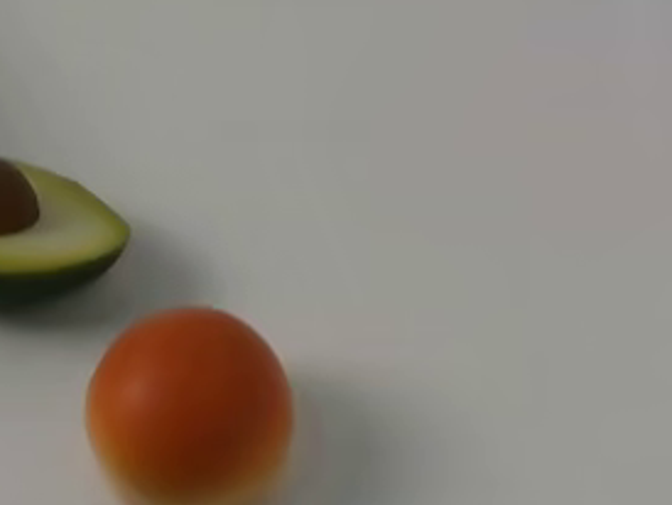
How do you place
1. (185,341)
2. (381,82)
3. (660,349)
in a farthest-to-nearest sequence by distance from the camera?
(381,82), (660,349), (185,341)

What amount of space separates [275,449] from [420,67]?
0.713ft

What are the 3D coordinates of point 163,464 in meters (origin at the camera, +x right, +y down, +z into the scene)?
(-0.052, 0.064, 0.449)

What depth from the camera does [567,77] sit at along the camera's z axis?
24.52 inches

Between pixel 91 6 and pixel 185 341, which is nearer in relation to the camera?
pixel 185 341

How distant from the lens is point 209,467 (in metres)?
0.450

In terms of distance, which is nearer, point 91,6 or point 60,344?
point 60,344

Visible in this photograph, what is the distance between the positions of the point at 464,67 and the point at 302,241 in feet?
0.386

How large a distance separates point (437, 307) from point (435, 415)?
0.155 ft

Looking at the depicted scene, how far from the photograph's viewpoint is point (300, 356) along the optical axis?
523 millimetres

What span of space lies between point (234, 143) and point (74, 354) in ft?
0.389

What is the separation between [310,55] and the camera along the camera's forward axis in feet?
2.052

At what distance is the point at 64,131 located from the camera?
590 millimetres

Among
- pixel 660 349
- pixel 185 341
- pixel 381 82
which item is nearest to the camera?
pixel 185 341

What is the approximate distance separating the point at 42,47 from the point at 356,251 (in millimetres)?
169

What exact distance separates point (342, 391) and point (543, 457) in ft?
0.231

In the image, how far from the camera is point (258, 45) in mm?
628

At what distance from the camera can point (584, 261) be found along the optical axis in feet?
1.835

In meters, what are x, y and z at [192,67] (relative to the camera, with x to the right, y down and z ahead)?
(-0.059, -0.077, 0.617)

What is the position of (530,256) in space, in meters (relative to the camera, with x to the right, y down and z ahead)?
(0.072, 0.001, 0.559)

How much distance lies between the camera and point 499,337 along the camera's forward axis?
53.3cm

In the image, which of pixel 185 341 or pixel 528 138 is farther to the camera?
pixel 528 138

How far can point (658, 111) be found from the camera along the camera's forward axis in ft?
2.009
